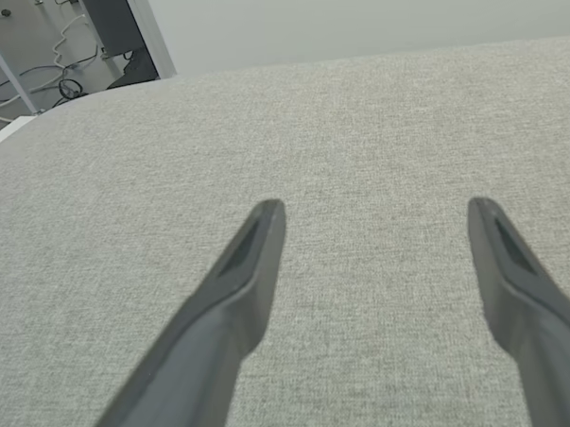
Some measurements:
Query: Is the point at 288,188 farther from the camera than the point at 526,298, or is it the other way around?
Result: The point at 288,188
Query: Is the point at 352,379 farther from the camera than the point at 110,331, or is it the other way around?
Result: The point at 110,331
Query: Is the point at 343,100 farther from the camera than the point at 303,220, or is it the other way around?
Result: The point at 343,100
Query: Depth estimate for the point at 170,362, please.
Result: ~0.070 m
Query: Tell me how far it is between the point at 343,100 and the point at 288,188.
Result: ~0.098 m
